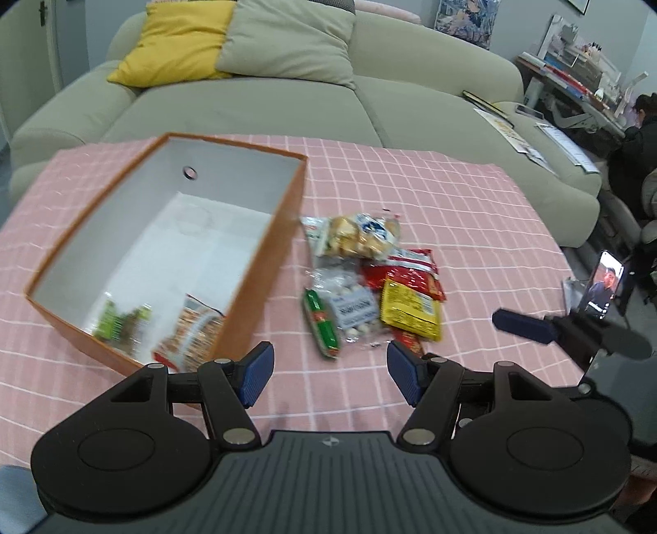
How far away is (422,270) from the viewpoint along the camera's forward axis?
0.406 meters

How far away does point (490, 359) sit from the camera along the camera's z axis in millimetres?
361

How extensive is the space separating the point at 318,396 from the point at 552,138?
1.342 meters

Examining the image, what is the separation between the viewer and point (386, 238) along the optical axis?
38.7 cm

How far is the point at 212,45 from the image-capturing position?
0.715m

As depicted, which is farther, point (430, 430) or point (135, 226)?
point (135, 226)

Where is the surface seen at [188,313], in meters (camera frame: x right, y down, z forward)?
(-0.142, 0.039, 0.282)

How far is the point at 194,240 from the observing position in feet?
1.296

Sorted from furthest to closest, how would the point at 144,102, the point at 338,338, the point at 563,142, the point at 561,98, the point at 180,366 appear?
1. the point at 561,98
2. the point at 563,142
3. the point at 144,102
4. the point at 338,338
5. the point at 180,366

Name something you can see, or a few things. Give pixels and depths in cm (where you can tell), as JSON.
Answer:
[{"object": "orange-patterned packet", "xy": [193, 337], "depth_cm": 26.2}, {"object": "grey cushion", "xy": [288, 41], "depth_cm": 75.6}, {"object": "pink checked tablecloth", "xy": [452, 214], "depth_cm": 53.8}, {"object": "green stick pack", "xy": [320, 323], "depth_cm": 33.6}, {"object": "orange box", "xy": [271, 263]}, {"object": "beige sofa", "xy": [288, 103], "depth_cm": 71.1}]

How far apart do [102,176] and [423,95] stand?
41.37 inches

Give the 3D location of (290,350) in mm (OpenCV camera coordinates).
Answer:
(-43, 84, 330)

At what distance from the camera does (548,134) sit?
3.142ft

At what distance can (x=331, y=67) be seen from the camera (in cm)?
82.3

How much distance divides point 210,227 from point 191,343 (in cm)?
20.8

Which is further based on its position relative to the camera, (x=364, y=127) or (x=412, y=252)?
(x=364, y=127)

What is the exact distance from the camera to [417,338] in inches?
14.06

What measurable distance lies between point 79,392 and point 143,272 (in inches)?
7.06
